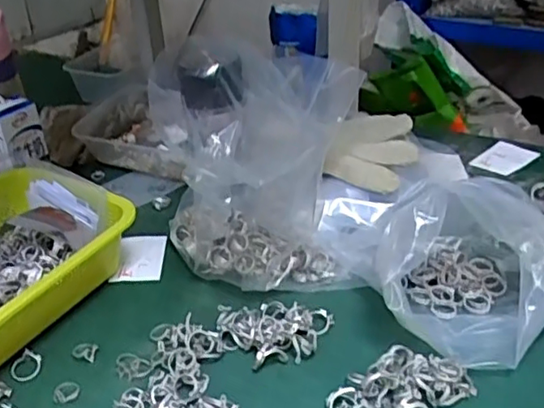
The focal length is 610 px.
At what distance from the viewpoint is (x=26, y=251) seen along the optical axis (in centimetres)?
62.6

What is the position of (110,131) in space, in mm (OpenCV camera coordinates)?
(-231, -103, 859)

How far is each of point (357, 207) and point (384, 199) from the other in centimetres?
3.1

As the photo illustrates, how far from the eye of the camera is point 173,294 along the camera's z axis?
60.1 cm

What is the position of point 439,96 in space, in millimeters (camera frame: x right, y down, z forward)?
(488, -314, 1796)

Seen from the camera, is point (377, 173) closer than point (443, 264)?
No

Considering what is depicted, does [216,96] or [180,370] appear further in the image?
[216,96]

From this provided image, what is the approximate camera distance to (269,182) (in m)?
0.64

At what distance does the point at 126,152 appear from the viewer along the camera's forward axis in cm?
81.6

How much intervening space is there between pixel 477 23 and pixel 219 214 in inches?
60.98

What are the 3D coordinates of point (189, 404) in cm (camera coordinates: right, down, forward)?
(-6.3, 15.2, 46.7)

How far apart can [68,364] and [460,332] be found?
33.4cm

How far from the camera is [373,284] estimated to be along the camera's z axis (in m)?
0.58

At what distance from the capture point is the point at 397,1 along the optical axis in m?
1.98

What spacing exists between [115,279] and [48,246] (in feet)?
0.28

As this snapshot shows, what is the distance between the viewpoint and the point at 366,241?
2.019ft

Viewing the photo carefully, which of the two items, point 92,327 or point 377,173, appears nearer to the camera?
point 92,327

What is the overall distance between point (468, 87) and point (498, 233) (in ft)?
4.36

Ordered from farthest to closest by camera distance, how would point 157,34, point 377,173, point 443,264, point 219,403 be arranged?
point 157,34
point 377,173
point 443,264
point 219,403

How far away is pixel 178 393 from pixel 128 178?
0.37m

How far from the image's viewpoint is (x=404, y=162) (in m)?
0.69

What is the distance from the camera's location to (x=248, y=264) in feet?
1.97

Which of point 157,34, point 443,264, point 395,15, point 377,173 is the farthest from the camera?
point 395,15
